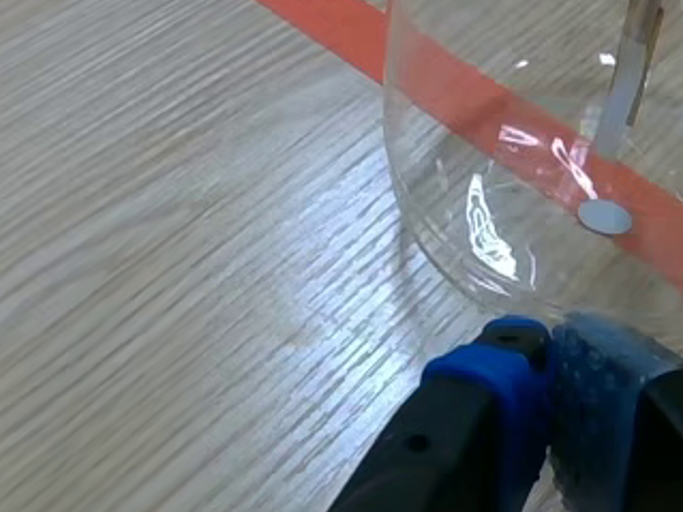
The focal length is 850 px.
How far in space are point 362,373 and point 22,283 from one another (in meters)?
0.07

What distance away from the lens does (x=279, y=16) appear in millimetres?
231

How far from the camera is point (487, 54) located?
0.710ft

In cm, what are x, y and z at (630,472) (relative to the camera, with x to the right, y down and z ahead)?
(4.3, 3.3, 12.0)

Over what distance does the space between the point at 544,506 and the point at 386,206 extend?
76mm

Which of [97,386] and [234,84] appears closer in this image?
[97,386]

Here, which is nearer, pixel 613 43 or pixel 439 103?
pixel 439 103

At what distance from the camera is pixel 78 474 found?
0.529ft

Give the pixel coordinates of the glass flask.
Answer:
[671, 43]

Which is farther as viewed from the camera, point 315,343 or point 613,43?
point 613,43

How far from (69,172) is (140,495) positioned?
0.08 meters

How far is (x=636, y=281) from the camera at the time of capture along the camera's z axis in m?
0.18

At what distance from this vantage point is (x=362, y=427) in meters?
0.16

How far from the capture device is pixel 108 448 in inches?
6.44

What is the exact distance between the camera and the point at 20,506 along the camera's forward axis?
0.16 meters

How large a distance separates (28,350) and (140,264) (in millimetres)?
27

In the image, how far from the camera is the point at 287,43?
0.734ft

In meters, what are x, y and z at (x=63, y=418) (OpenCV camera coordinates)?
(-0.052, 0.031, 0.168)
